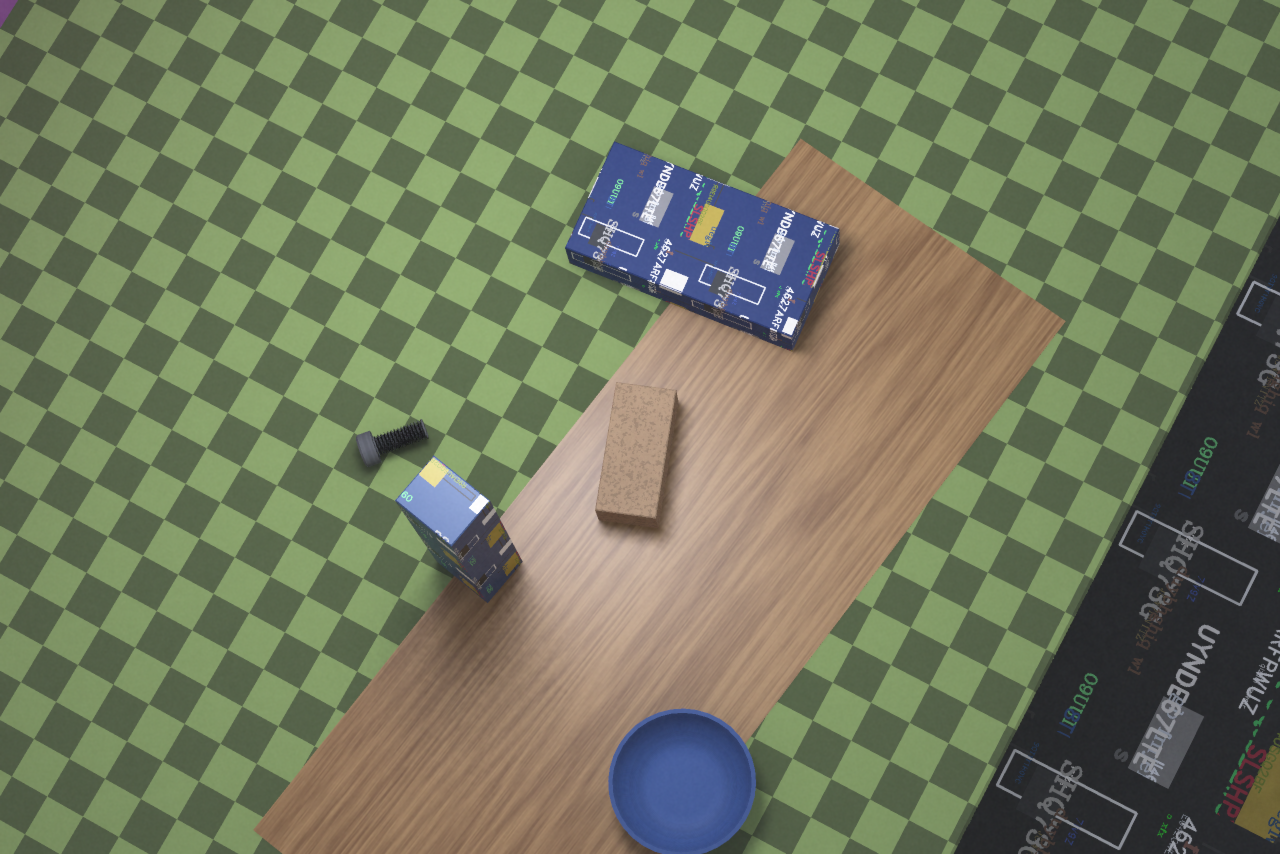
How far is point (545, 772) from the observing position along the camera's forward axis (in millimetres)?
1855

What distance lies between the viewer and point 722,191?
1.92m

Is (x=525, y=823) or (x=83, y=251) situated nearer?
(x=525, y=823)

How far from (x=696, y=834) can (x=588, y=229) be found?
17.50 inches

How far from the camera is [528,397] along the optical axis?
192.8 cm

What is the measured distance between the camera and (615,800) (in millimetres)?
1822

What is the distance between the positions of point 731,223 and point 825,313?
0.10 metres

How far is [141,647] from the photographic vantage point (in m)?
1.90

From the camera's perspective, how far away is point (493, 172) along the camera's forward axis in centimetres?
197.5

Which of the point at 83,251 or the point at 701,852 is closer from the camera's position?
the point at 701,852

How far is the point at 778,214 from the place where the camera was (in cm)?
191.1

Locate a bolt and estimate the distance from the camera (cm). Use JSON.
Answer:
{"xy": [388, 441], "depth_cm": 190.7}

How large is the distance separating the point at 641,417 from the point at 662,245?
129 millimetres

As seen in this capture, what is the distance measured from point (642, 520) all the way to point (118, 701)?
40.0cm

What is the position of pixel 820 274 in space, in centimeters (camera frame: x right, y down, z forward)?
(13.1, -11.1, 190.4)

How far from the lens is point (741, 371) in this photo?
1.92 m

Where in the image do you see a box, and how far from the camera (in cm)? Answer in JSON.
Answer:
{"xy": [637, 455], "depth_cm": 187.6}

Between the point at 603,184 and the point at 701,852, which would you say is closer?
the point at 701,852

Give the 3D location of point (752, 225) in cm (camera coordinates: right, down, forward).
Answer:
(8.2, -14.7, 191.0)
